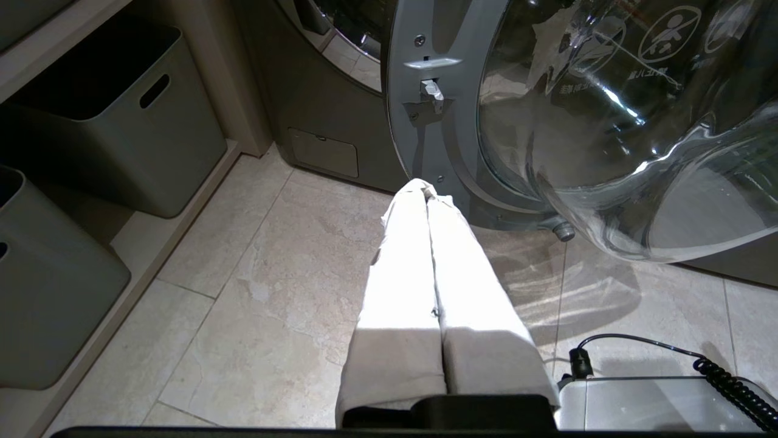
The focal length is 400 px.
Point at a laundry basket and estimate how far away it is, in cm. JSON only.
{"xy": [112, 113], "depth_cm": 64.8}
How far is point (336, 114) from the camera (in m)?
0.810
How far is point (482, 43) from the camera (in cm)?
28.9
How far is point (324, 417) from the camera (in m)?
0.723
